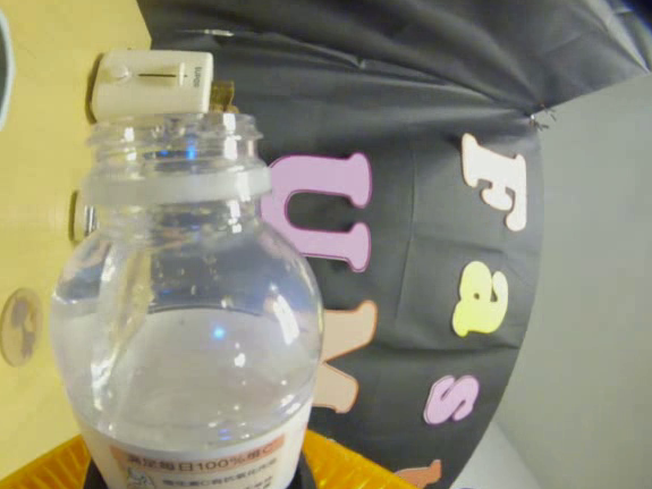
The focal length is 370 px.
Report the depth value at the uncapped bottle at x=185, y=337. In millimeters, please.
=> 68
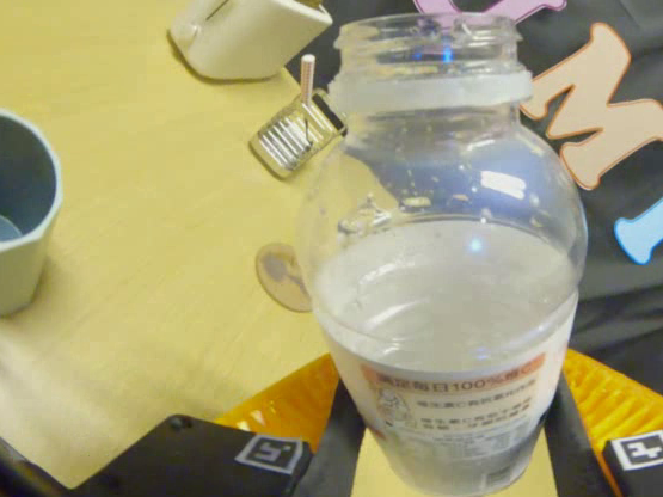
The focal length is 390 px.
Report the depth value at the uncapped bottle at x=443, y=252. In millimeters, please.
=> 74
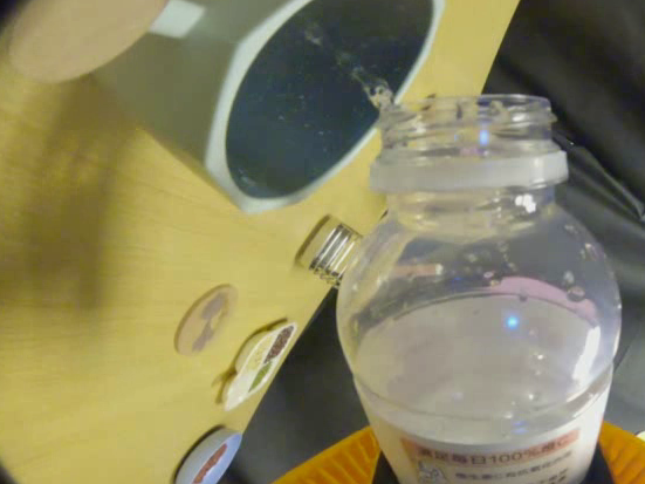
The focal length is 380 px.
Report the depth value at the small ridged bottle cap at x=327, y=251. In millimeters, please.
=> 478
